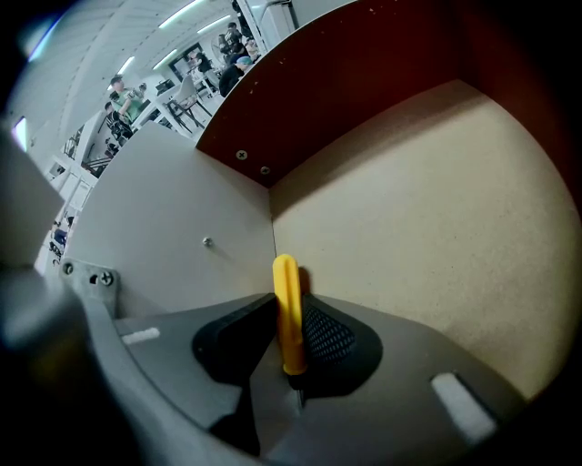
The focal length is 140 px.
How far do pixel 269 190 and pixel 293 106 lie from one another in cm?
9.8

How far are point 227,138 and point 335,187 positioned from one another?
0.110 metres

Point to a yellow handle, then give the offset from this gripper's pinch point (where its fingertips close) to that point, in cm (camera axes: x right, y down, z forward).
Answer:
(286,309), offset (0.4, 1.1, -0.7)

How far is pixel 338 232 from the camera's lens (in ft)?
0.341

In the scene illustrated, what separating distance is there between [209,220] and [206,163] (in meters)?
0.063

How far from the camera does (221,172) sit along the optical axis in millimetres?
126

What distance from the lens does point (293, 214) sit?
13.5 centimetres

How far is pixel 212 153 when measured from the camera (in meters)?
0.119

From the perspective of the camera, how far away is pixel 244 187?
141 mm

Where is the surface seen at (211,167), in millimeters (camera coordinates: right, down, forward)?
(-77, -60, 118)

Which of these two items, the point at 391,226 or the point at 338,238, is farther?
the point at 338,238

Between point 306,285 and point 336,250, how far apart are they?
0.046 m

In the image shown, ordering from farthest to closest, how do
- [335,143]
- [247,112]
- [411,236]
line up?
1. [335,143]
2. [247,112]
3. [411,236]

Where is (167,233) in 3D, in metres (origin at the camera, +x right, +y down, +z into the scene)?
(-0.078, 0.003, 0.071)

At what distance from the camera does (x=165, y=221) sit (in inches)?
2.81

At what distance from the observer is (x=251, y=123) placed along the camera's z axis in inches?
4.03

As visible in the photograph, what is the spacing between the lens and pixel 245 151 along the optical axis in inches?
4.93

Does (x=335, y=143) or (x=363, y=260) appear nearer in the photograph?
(x=363, y=260)
